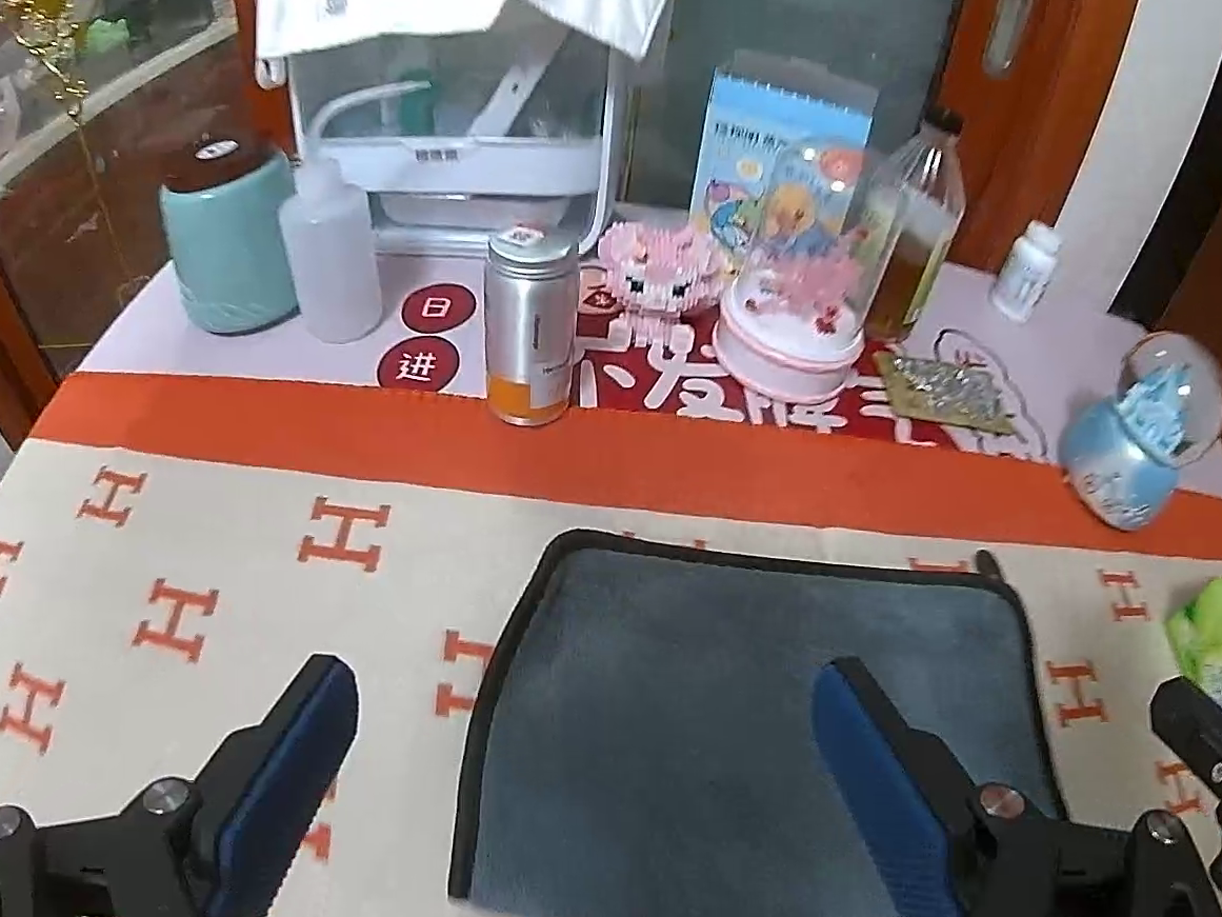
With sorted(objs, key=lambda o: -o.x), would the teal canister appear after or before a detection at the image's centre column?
after
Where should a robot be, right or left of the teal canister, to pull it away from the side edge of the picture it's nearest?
right
